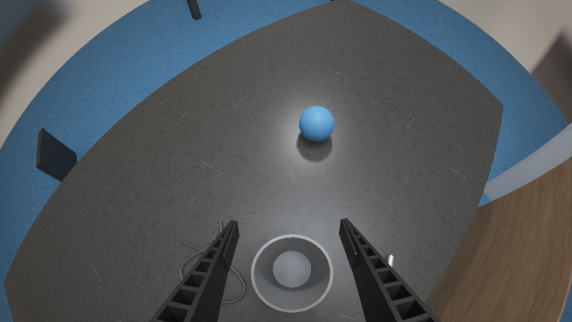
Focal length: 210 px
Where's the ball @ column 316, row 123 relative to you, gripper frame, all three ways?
right by 4.4cm, then up by 5.1cm, then forward by 18.0cm
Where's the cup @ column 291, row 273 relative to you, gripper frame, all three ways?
right by 0.6cm, then down by 13.2cm, then forward by 7.5cm
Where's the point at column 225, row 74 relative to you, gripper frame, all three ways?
left by 13.3cm, then up by 14.2cm, then forward by 34.3cm
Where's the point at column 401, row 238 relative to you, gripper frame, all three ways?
right by 17.4cm, then down by 10.4cm, then forward by 10.0cm
